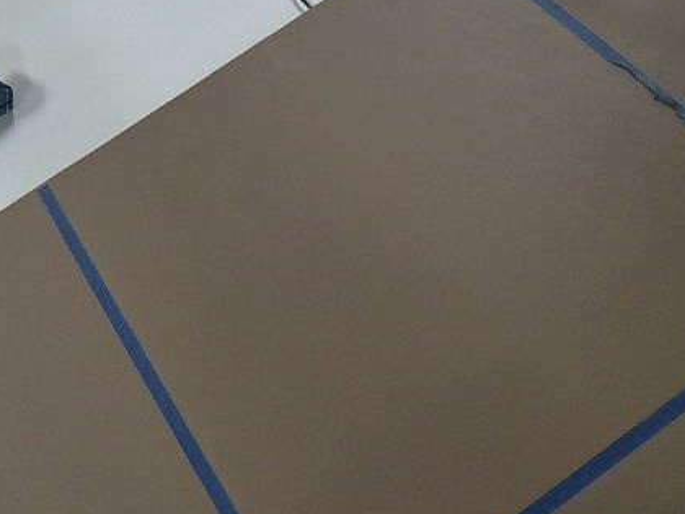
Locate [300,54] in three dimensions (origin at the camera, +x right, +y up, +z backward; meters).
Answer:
(-0.034, 0.163, -0.607)

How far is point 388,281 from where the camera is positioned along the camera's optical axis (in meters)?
0.52

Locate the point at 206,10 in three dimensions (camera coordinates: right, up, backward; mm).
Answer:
(-142, 256, -778)

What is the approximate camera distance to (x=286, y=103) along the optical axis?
0.59 m

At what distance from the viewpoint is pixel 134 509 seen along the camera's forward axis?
0.47m

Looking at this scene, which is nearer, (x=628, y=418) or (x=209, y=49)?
(x=628, y=418)

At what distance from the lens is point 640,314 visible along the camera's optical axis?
488 mm

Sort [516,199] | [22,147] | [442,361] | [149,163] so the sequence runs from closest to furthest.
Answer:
1. [442,361]
2. [516,199]
3. [149,163]
4. [22,147]

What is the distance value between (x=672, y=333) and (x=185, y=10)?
0.56 m

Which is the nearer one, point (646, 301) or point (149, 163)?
point (646, 301)

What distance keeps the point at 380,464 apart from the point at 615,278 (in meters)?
0.19

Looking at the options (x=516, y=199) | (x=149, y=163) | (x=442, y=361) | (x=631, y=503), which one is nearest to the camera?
(x=631, y=503)

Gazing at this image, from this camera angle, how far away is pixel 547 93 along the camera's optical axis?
563 millimetres

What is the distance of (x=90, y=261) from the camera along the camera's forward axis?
55.2cm

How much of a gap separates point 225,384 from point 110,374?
8.3 centimetres

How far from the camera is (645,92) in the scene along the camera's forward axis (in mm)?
554

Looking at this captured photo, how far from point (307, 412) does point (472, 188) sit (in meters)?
0.19

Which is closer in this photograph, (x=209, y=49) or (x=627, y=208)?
(x=627, y=208)

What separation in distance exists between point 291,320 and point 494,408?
0.14 m

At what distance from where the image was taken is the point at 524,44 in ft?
1.91

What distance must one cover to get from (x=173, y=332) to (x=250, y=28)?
372 millimetres

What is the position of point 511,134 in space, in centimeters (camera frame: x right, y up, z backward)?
(12.0, 8.8, -55.3)

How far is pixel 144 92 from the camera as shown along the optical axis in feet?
2.44
